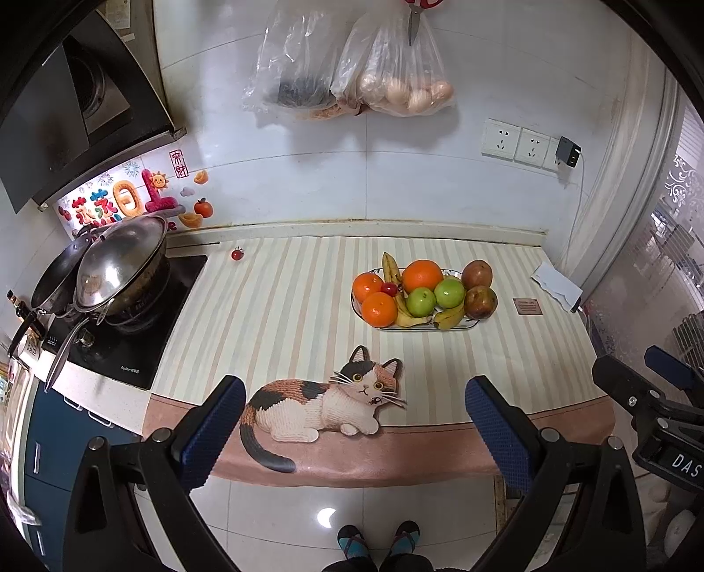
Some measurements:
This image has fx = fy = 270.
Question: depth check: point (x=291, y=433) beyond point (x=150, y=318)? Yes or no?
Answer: no

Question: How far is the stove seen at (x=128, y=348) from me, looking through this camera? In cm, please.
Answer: 45.9

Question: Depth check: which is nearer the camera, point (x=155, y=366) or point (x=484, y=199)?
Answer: point (x=155, y=366)

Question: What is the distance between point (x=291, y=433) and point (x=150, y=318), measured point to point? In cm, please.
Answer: 42.9

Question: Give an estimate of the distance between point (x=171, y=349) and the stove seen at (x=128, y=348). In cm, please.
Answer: 14.3

